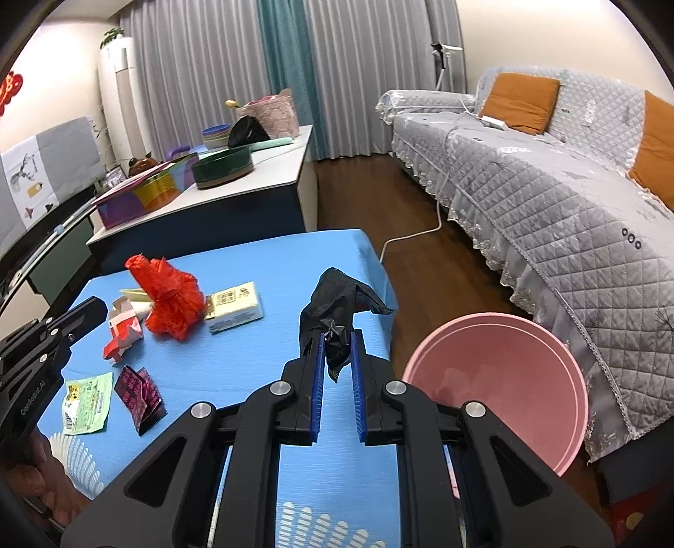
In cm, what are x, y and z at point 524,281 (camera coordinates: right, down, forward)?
(47.1, 1.3, 52.6)

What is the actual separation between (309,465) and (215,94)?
2448 millimetres

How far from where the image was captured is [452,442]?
6.0 centimetres

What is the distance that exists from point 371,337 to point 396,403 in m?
0.205

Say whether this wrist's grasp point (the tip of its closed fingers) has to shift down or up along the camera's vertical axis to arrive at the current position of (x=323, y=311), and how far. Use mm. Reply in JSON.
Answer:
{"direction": "up", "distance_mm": 19}

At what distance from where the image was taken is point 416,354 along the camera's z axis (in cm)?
27.8

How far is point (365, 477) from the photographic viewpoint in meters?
0.158

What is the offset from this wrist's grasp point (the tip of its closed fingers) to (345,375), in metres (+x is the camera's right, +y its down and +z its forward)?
(0.007, 0.060, 0.109)

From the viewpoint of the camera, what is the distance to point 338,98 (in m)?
1.769

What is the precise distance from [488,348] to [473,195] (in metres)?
0.583

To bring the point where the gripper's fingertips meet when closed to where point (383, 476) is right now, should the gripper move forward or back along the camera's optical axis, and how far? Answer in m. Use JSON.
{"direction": "forward", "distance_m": 0.027}

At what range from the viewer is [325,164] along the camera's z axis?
79.48 inches

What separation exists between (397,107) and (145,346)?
1.743 meters

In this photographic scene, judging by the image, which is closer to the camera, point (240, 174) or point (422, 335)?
point (240, 174)

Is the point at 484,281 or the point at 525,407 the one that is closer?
the point at 525,407

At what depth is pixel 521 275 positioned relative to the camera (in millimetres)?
541

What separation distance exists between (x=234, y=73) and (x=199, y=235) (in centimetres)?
201.3

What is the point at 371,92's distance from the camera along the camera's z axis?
5.690ft

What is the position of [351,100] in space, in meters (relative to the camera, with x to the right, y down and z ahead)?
(0.120, -1.456, 1.780)

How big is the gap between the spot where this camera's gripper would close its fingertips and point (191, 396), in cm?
21.0

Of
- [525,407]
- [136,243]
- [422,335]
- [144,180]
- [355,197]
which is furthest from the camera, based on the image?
[355,197]

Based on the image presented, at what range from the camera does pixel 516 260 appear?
555 mm

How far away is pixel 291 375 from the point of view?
85 millimetres

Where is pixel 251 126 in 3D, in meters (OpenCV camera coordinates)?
(-0.278, -0.488, 0.707)

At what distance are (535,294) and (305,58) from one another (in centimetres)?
217.0

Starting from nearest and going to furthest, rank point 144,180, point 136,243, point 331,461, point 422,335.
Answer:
point 331,461, point 144,180, point 136,243, point 422,335

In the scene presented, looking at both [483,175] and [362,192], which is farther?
[362,192]
